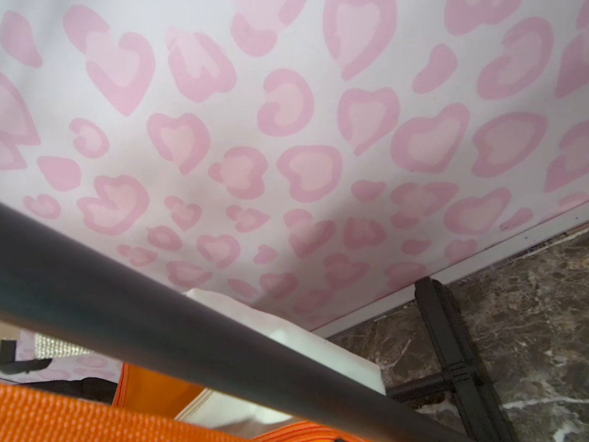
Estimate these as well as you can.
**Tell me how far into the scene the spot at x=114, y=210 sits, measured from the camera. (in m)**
0.332 m

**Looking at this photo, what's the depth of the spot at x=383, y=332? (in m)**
0.431 m

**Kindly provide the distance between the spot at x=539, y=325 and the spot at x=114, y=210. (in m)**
0.436 m

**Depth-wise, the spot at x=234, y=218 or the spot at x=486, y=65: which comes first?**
The spot at x=486, y=65

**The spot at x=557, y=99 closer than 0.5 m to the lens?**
Yes

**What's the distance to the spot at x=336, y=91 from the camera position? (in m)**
0.280 m

